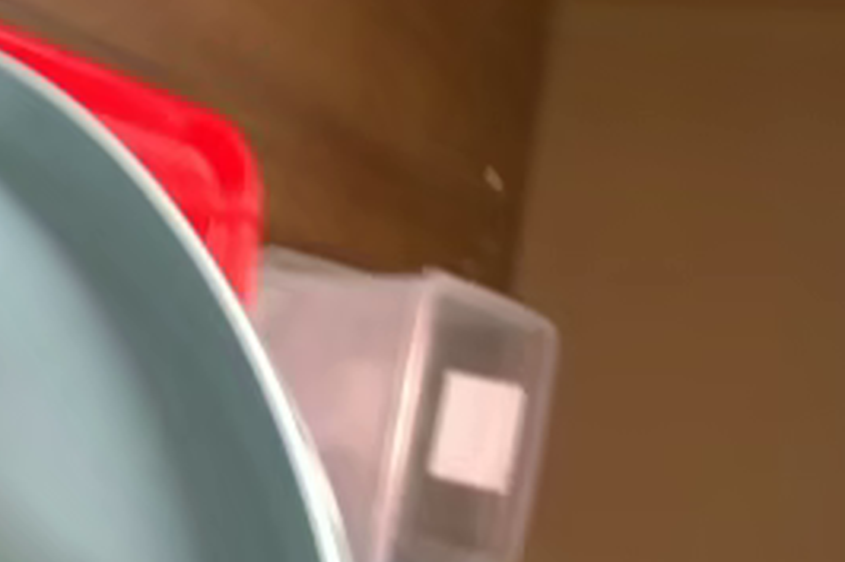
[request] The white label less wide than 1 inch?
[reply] nope
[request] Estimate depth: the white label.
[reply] 29.7 inches
